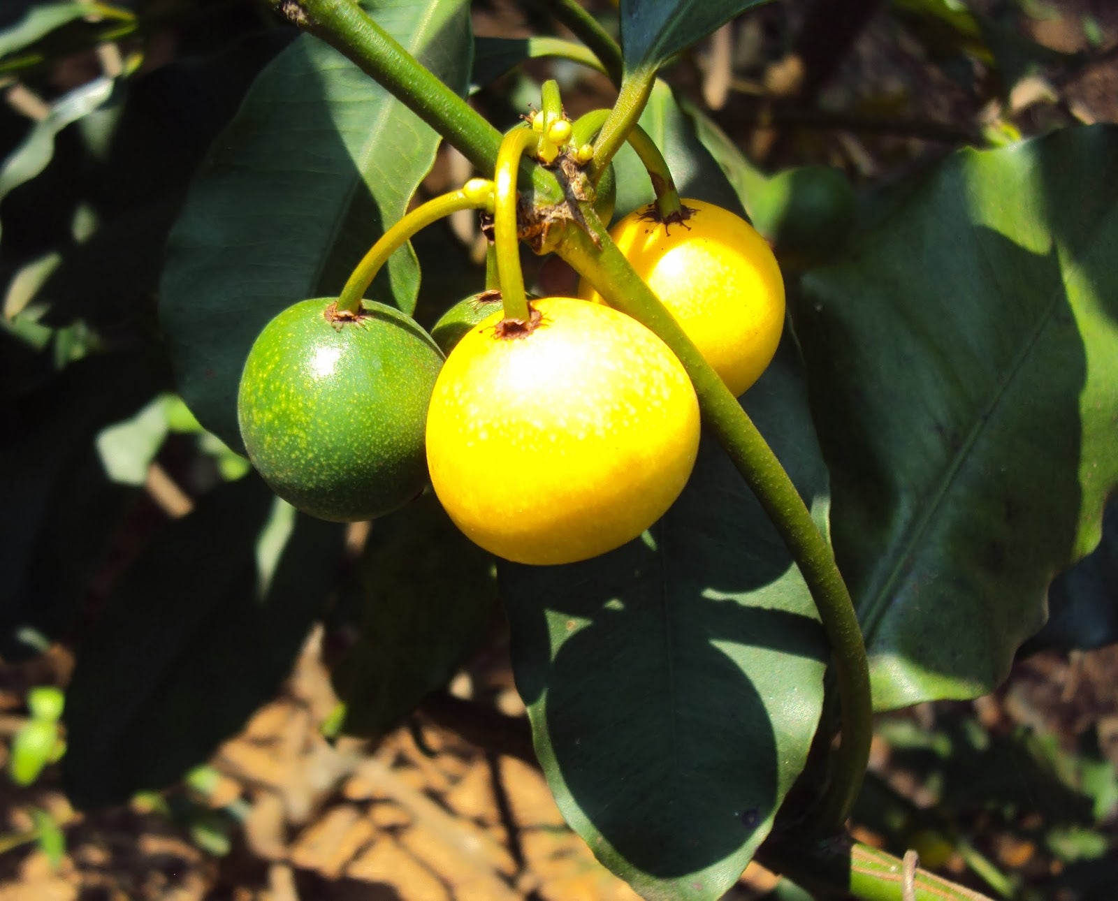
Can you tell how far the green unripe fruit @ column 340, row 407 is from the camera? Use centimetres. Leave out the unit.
17.0
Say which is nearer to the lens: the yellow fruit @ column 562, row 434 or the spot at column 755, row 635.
yellow fruit @ column 562, row 434
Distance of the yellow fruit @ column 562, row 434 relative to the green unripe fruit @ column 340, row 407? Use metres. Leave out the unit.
0.031
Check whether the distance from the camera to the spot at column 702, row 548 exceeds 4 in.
Yes.
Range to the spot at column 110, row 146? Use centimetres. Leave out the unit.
25.0
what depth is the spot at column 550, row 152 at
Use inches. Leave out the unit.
6.3
